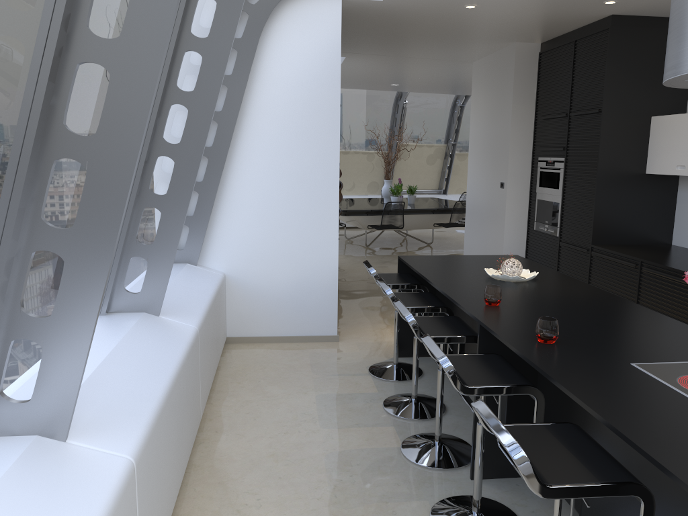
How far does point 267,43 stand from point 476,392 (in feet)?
11.7

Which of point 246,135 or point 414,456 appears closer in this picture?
point 414,456

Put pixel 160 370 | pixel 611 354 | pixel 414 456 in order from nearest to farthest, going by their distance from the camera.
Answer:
pixel 611 354 < pixel 160 370 < pixel 414 456

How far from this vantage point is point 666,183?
5.56 m

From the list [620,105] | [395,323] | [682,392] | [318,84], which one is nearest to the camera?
[682,392]

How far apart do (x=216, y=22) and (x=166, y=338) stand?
173cm

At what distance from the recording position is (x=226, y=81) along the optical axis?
479 cm

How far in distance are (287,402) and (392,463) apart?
1020 millimetres

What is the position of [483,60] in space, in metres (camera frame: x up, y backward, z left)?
(2.53, -7.63, -1.79)

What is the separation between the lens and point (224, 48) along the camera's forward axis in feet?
10.7

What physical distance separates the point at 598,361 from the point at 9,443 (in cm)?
214

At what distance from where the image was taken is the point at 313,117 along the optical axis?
196 inches

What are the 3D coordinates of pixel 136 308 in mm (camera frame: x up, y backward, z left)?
(-294, -3451, 1201)

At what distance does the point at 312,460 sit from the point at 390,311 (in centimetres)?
325

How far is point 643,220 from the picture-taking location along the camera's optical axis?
560 centimetres

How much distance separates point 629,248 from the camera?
5.35 metres

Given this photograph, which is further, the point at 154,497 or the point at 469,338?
the point at 469,338

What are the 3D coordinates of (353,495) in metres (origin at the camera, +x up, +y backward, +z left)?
(-1.17, -2.93, -0.04)

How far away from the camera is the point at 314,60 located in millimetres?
4912

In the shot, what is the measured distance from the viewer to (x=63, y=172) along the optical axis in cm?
214

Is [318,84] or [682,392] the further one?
[318,84]

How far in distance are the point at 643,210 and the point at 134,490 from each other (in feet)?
16.9

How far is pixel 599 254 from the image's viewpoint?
5420 mm
